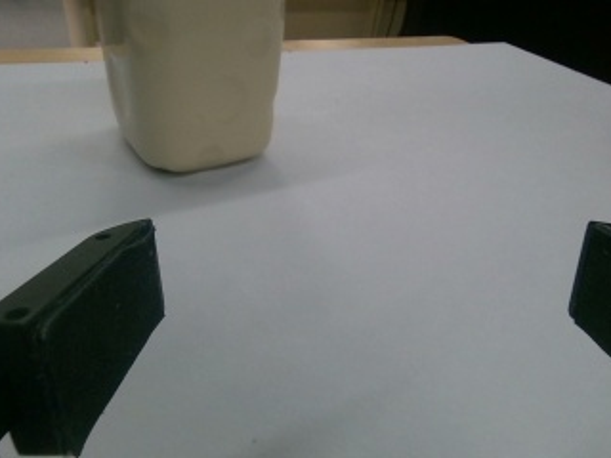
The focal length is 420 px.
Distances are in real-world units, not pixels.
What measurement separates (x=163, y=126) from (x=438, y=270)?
0.160 metres

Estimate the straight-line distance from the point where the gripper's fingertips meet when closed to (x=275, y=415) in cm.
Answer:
7.6

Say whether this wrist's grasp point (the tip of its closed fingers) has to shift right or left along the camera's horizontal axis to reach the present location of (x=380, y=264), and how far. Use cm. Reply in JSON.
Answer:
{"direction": "right", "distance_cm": 2.4}

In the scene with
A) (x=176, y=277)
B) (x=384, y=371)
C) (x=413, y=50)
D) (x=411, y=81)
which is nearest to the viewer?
(x=384, y=371)

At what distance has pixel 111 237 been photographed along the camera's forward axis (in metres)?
0.084

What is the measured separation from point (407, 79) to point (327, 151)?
202 millimetres

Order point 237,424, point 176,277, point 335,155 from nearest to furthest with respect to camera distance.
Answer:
1. point 237,424
2. point 176,277
3. point 335,155

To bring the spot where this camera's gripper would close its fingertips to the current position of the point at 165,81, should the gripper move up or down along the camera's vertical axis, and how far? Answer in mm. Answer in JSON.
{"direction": "up", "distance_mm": 73}

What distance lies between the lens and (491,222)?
0.832 feet

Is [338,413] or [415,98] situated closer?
[338,413]

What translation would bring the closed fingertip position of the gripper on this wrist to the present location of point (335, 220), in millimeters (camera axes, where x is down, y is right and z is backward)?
(-7, 2, -124)

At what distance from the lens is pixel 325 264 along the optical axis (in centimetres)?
20.6

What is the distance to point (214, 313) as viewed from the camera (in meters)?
0.175

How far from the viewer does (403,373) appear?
164mm

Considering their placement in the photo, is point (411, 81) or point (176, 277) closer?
point (176, 277)

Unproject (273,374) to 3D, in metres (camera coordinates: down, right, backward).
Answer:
(0.055, -0.012, -0.157)

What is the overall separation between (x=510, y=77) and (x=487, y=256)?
36.6cm

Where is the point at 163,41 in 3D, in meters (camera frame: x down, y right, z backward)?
(-0.084, -0.064, -0.188)

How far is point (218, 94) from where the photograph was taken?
216 mm

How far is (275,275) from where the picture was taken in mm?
196

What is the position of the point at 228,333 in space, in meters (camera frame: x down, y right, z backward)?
(0.042, -0.031, -0.169)

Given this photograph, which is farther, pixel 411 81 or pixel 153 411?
pixel 411 81

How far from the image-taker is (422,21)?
4.913ft

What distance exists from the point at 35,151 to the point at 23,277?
105 mm

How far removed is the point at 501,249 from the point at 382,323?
0.326 ft

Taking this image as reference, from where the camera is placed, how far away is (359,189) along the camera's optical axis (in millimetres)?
263
